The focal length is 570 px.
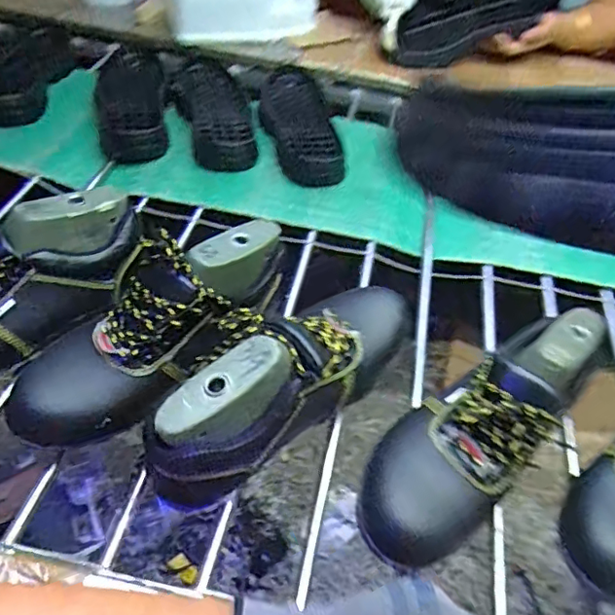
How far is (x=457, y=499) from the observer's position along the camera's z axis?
41.0cm

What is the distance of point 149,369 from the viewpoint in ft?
1.48

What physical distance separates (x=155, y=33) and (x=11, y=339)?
0.75 meters

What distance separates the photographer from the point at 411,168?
74.3cm

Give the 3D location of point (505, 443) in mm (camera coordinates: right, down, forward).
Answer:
(141, 97, 402)

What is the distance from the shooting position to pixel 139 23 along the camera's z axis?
0.96 m

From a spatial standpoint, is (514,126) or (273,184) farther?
(514,126)

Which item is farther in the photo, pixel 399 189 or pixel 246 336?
pixel 399 189

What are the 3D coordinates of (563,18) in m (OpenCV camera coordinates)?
(0.443, -0.499, 0.977)

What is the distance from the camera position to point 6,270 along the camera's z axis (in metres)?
0.46

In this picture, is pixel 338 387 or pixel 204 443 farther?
pixel 338 387

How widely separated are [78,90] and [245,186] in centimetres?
30.4

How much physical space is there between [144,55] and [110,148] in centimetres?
29.4

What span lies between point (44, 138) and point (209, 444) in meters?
0.56

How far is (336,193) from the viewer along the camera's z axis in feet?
2.41

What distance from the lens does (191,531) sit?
2.064 feet

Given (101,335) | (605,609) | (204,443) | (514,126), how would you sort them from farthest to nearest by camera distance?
1. (514,126)
2. (605,609)
3. (101,335)
4. (204,443)

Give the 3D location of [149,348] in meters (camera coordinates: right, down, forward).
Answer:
(-0.125, 0.033, 0.445)

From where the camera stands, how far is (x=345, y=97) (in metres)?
0.82

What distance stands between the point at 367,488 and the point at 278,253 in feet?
0.75

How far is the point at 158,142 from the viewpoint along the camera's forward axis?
0.75 metres

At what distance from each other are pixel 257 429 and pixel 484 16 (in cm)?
93.9

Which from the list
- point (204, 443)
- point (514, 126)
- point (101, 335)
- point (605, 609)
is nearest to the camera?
point (204, 443)
